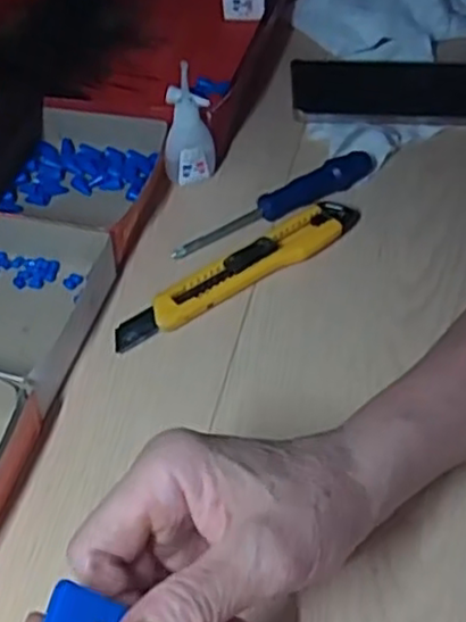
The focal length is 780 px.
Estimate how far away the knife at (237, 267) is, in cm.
48.2
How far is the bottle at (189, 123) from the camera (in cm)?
53.0
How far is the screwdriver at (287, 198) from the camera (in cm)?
52.2
